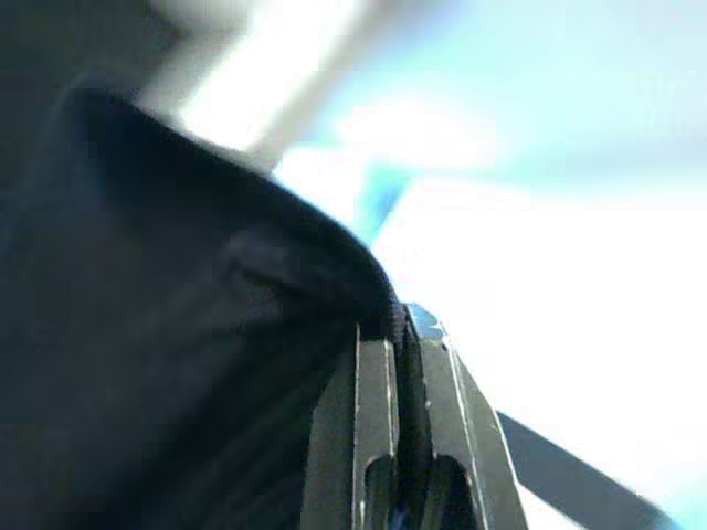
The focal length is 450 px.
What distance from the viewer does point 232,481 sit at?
0.10 meters

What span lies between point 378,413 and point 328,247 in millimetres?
37

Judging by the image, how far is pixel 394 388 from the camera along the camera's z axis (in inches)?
2.83

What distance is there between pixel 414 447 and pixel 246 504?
48mm

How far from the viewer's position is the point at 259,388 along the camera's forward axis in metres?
0.10

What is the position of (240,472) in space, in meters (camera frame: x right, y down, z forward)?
(-0.026, 0.045, 0.097)

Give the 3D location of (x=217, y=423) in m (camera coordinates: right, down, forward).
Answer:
(-0.032, 0.037, 0.103)

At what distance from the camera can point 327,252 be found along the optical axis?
0.305 feet

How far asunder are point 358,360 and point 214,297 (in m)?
0.05

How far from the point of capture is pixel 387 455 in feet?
0.20

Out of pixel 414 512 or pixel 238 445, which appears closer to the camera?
pixel 414 512

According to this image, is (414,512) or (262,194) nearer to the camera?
(414,512)

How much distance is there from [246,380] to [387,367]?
4.2 cm

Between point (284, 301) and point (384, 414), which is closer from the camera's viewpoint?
point (384, 414)

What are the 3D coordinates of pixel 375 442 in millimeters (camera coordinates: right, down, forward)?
(2, 25, 63)

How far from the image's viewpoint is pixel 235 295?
10.6 cm

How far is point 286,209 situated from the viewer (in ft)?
0.31

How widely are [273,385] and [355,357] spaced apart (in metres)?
0.03

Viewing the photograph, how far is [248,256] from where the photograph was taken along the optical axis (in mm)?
102

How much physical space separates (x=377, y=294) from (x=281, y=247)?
0.03 metres

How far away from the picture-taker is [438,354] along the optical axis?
0.07m
